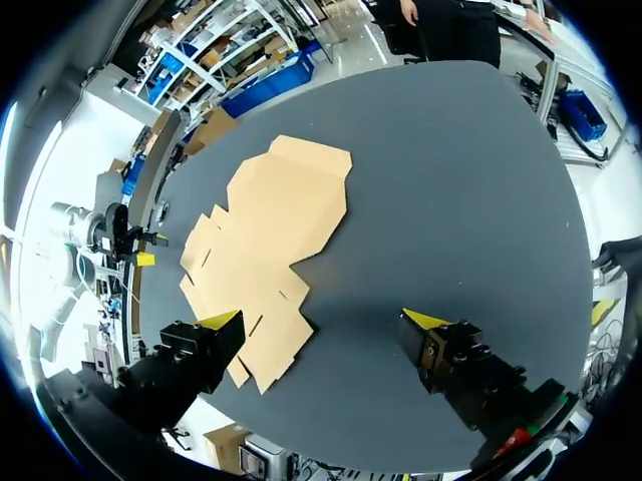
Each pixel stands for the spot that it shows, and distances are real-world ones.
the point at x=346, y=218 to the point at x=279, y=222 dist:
10.7 cm
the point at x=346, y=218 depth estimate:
26.6 cm
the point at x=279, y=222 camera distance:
31.4 cm
